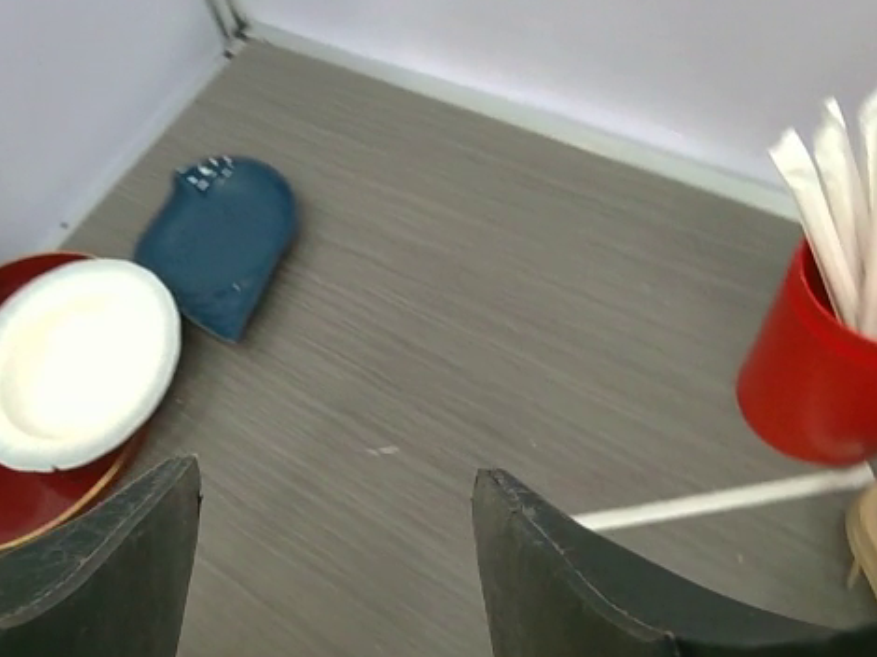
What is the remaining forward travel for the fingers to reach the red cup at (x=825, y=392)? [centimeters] Something like 19.1 centimeters.
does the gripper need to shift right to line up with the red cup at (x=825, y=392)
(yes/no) Yes.
